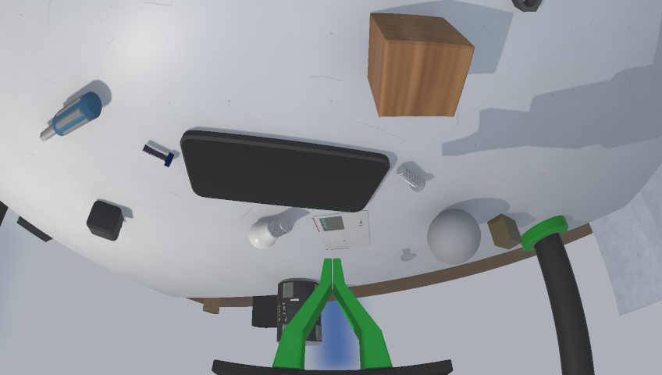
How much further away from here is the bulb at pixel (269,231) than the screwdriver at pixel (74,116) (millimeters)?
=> 127
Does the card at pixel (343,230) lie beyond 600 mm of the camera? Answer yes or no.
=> no
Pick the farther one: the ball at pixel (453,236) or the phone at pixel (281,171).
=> ball
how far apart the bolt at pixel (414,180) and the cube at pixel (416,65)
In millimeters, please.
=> 120
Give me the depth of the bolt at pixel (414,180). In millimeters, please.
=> 201
